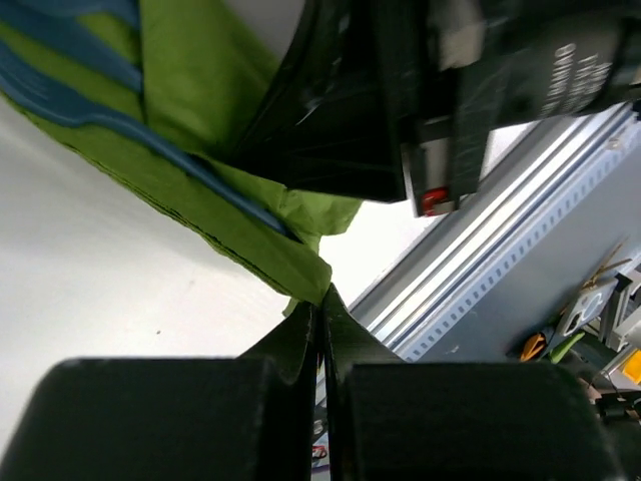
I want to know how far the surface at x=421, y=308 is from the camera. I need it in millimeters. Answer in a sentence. From the lens, the surface at x=421, y=308 is about 365 mm away.
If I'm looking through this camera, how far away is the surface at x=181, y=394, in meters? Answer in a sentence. The z-distance from the camera to the surface at x=181, y=394 is 0.031 m.
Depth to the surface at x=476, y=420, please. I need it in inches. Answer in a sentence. Along the camera's viewing axis, the surface at x=476, y=420 is 1.2 in out.
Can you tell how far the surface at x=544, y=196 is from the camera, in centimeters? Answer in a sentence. The camera is separated from the surface at x=544, y=196 by 36.7 cm.
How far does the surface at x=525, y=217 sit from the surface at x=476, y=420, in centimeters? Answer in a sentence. The surface at x=525, y=217 lies at a distance from the surface at x=476, y=420 of about 38.8 cm.
